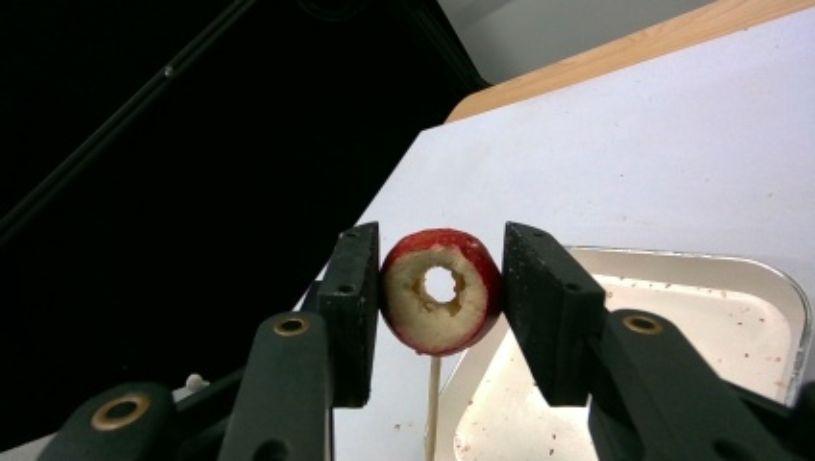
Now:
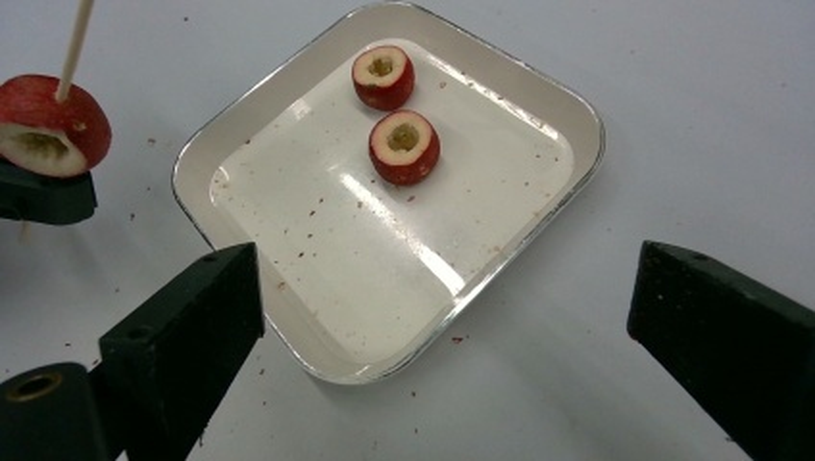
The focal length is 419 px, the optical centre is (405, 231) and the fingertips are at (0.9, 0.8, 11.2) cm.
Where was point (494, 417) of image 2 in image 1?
out of view
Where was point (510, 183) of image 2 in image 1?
[728, 360]
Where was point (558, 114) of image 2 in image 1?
[731, 279]
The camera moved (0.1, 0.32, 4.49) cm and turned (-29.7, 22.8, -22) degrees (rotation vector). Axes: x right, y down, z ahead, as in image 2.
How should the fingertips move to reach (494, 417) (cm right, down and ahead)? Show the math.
Match in image 1: out of view, so can't triangulate
Depth by eye ≈ 14.2 cm
Right of the camera = (x - centre x) · depth / focal length = (494 - 405) · 14.2 / 419 = 3.0 cm
Down from the camera = (y - centre y) · depth / focal length = (417 - 231) · 14.2 / 419 = 6.3 cm
From the fingertips = (right, down, depth) - fingertips = (3.0, 6.3, 14.2) - (0.9, 0.8, 11.2) = (2.1, 5.5, 3.0) cm
Between the fingers? no
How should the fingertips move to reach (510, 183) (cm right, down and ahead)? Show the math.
Match in image 1: (728, 360)
Lens distortion: small, but the point shifts too little to triangulate reliably
Depth by eye ≈ 17.5 cm
Right of the camera = (x - centre x) · depth / focal length = (510 - 405) · 17.5 / 419 = 4.4 cm
Down from the camera = (y - centre y) · depth / focal length = (183 - 231) · 17.5 / 419 = -2.0 cm
From the fingertips = (right, down, depth) - fingertips = (4.4, -2.0, 17.5) - (0.9, 0.8, 11.2) = (3.5, -2.8, 6.3) cm
Between the fingers? no
